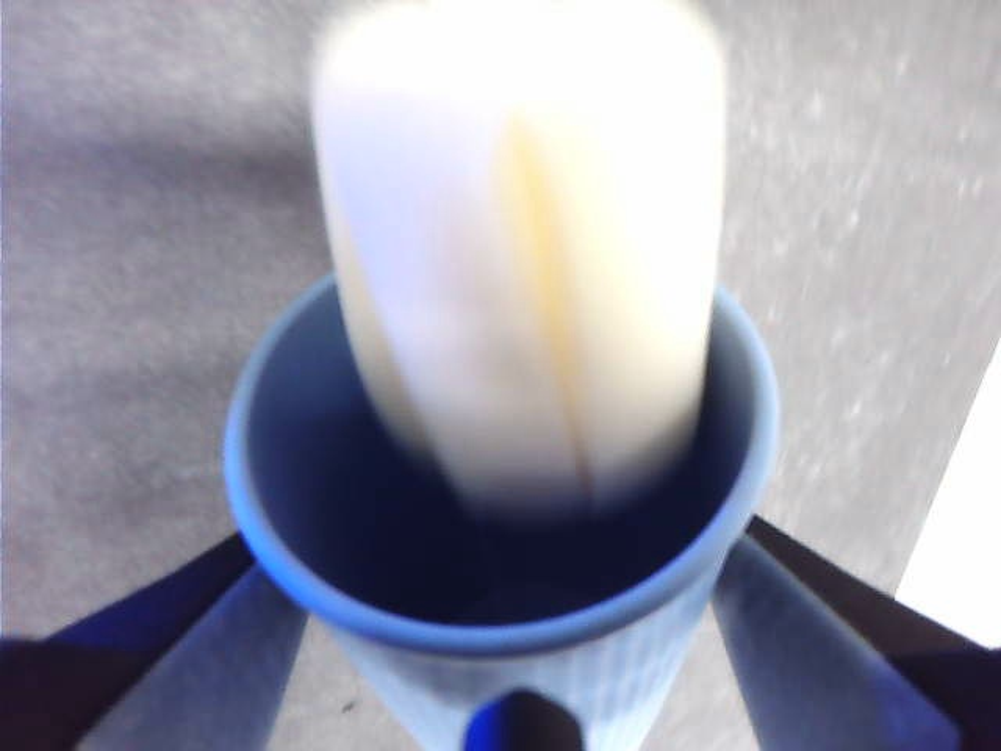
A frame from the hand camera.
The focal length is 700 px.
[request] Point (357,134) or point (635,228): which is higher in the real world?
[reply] It's point (635,228).
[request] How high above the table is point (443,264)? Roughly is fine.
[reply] Its height is 0.07 m.
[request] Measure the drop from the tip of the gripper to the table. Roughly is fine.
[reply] I'd estimate 0.08 m.
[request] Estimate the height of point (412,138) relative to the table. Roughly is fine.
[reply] Its height is 0.06 m.
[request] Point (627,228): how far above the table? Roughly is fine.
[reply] Its height is 0.08 m.
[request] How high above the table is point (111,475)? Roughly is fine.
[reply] It's 0.00 m up.
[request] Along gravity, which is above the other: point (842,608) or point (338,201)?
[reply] It's point (842,608).
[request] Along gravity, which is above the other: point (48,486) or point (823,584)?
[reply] Point (823,584) is higher.
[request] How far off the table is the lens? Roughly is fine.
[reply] It's 0.16 m up.
